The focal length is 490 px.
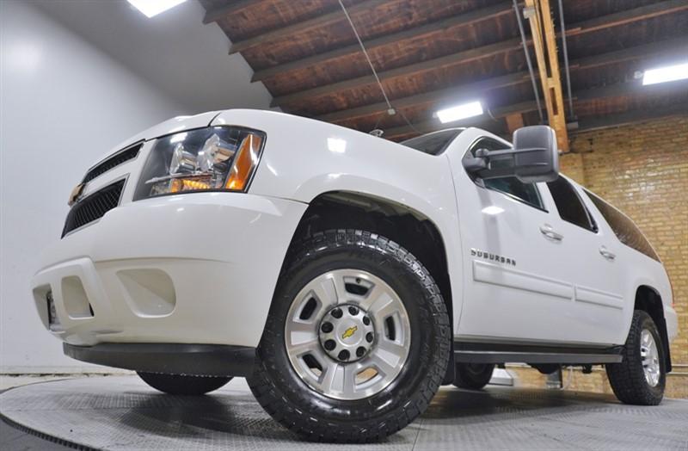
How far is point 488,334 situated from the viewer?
90.6 inches

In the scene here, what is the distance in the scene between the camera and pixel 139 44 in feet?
22.7

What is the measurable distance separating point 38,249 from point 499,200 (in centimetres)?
467

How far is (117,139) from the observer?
628cm

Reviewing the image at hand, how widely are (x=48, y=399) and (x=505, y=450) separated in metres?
2.11

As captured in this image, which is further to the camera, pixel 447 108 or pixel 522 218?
pixel 447 108

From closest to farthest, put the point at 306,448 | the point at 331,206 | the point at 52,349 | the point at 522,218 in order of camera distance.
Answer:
the point at 306,448 → the point at 331,206 → the point at 522,218 → the point at 52,349

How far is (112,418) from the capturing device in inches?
75.0

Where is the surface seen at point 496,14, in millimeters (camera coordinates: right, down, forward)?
(2152, -2977, 6852)

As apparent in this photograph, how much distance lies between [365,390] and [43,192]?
4799 millimetres

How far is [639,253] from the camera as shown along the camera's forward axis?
4.00 meters

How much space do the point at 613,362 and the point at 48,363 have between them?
507cm

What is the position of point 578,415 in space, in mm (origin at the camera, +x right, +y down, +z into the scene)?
(1340, 1085, 2779)

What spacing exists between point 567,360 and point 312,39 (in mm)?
6518

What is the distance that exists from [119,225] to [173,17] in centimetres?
641

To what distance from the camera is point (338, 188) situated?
1.80 m

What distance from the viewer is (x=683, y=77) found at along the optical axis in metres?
7.82

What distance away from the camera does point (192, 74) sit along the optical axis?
7.70 metres

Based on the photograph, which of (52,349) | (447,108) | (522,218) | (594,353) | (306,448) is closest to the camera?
(306,448)

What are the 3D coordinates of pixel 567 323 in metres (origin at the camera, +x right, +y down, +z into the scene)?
(1.28, 0.56, 2.79)

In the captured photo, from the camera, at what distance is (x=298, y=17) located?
24.2 feet

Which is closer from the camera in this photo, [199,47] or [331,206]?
[331,206]

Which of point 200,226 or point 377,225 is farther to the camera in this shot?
point 377,225
